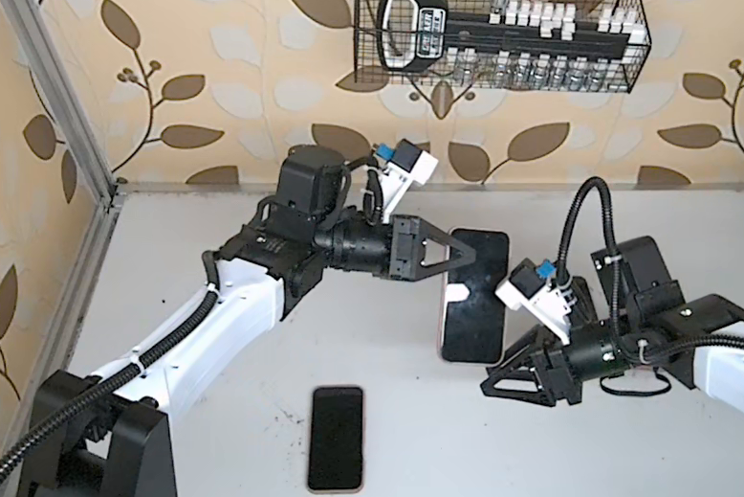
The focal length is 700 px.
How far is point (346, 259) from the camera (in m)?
0.712
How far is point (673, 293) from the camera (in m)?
0.687
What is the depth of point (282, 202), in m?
0.671
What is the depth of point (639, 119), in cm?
114.6
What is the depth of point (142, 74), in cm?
108.8
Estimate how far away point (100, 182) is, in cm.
123.3
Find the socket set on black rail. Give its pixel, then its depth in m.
(504, 46), 0.878 m
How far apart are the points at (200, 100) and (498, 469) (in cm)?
72.2
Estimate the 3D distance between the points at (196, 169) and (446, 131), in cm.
44.1
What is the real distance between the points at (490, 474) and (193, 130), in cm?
71.5
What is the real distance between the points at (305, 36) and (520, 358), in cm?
58.4
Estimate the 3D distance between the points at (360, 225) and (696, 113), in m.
0.697
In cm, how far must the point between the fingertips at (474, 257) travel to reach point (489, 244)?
2.2
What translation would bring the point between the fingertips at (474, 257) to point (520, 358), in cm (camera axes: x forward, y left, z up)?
-3.0, -4.4, -10.5
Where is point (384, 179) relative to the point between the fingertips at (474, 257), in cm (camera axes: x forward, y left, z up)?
-1.4, 9.6, 8.2
